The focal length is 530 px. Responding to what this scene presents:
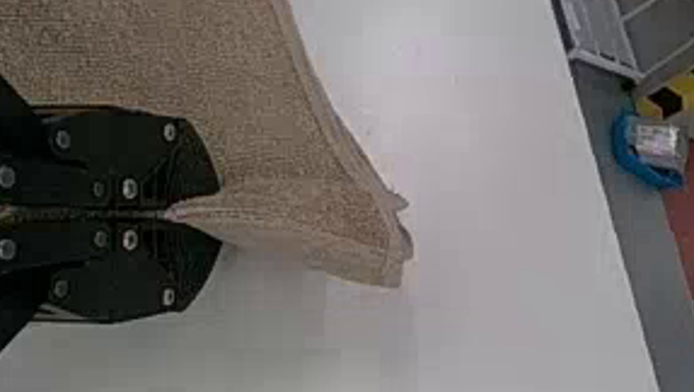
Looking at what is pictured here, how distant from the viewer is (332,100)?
0.286 meters

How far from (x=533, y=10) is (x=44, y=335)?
392 millimetres

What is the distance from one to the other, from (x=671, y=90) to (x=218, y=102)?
7.075ft

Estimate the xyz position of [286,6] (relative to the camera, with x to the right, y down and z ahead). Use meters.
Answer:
(-0.032, -0.101, 0.287)

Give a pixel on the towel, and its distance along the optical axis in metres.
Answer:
[168, 32], 0.256 metres

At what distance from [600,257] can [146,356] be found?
0.278 m

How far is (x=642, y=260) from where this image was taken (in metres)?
1.701

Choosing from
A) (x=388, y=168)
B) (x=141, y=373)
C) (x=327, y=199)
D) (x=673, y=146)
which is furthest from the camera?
(x=673, y=146)

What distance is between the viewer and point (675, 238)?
1.851 metres

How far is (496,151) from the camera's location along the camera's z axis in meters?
0.329

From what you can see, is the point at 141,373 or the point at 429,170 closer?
the point at 141,373

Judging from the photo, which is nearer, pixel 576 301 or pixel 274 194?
pixel 274 194

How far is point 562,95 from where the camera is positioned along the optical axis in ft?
1.264

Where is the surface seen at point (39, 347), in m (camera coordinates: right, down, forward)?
(-0.103, 0.051, 0.185)

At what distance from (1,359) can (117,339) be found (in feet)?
0.111

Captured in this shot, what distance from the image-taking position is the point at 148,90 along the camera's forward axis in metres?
0.243

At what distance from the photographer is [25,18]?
233 mm

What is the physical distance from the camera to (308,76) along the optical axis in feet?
0.902
